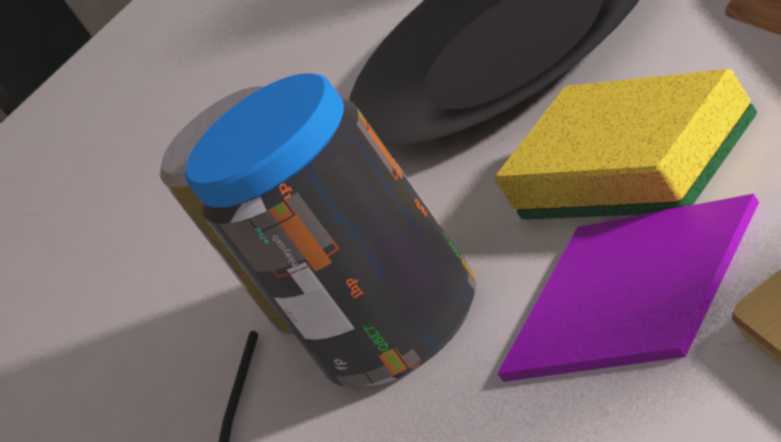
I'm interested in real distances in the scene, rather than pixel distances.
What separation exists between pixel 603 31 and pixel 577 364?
0.889ft

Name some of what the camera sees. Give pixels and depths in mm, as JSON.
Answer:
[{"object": "tile", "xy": [630, 290], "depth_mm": 998}]

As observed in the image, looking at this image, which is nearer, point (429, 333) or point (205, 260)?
point (429, 333)

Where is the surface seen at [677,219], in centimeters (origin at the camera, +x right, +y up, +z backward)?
(13.0, 0.1, -102.2)

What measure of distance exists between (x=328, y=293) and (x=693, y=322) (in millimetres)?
175

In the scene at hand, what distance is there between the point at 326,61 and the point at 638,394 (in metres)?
0.52

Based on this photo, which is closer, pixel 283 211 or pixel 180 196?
pixel 283 211

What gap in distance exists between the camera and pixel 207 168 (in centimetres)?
103.1

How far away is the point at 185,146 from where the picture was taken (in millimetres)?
1125

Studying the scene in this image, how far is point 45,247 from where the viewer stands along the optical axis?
1.44m

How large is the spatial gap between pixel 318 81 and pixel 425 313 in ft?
0.39

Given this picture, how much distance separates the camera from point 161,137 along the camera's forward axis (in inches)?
57.88

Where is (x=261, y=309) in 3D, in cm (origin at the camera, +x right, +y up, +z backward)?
(-6.6, -4.5, -115.4)

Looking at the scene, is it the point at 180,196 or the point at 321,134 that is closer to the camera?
the point at 321,134

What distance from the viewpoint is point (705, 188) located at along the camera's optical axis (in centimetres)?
104.0

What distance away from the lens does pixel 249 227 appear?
101.8 cm

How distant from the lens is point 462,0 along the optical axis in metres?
1.34

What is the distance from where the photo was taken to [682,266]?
3.245 ft
